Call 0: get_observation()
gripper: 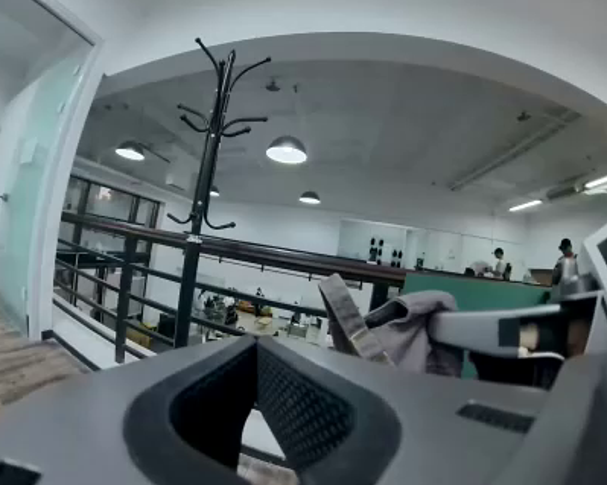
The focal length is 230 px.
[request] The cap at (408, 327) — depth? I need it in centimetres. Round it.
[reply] around 19 centimetres
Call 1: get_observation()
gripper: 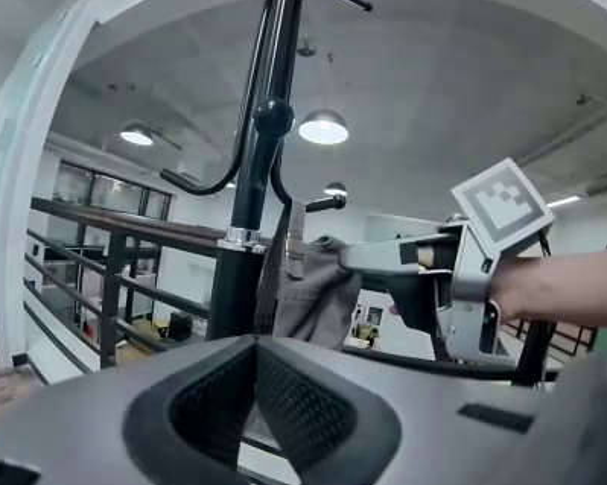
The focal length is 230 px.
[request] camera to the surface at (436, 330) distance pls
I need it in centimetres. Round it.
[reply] around 23 centimetres
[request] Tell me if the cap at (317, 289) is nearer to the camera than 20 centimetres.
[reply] no
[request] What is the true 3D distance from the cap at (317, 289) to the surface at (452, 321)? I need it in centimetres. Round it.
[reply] around 13 centimetres
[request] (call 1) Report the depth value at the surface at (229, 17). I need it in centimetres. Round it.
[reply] around 171 centimetres
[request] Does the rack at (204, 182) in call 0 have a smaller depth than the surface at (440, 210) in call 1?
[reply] yes
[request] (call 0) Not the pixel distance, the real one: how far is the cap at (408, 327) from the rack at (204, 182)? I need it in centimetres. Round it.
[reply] around 70 centimetres
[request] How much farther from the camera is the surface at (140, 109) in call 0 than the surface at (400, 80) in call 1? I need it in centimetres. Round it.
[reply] 43 centimetres
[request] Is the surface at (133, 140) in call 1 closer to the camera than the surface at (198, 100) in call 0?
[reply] yes
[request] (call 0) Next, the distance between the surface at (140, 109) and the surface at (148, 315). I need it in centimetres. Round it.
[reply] around 543 centimetres
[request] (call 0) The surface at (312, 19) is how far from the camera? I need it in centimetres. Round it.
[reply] around 96 centimetres
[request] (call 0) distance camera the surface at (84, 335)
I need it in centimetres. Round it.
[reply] around 114 centimetres
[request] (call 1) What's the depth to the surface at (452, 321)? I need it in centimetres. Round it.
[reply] around 19 centimetres
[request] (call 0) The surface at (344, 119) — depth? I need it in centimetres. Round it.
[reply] around 357 centimetres
